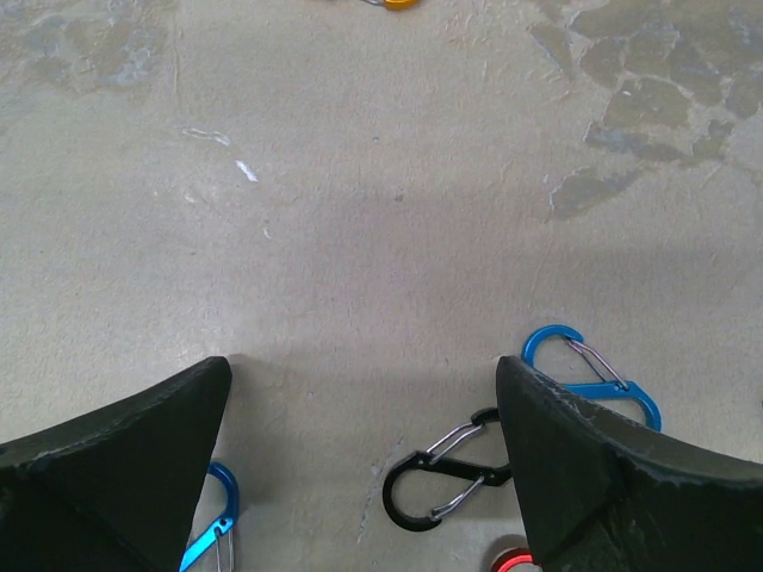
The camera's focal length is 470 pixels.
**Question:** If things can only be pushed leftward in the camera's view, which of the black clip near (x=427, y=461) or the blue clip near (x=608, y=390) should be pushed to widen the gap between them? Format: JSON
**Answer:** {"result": "the black clip"}

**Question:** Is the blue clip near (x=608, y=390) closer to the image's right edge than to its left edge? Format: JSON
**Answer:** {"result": "yes"}

